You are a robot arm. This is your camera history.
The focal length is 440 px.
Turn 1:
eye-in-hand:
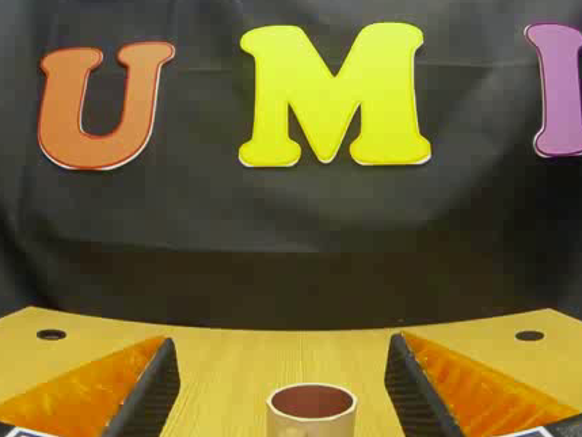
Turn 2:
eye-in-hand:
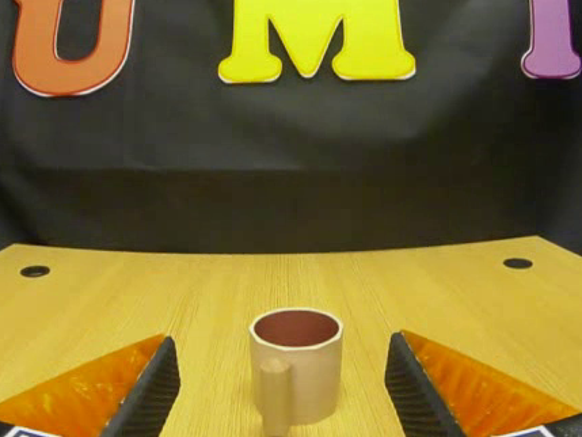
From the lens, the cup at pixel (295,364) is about 29 cm away.
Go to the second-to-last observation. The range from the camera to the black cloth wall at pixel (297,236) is 76 cm.
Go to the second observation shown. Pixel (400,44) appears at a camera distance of 67 cm.
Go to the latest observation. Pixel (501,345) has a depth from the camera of 41 cm.
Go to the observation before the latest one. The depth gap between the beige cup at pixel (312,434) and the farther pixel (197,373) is 26 cm.
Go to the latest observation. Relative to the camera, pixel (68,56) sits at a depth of 67 cm.
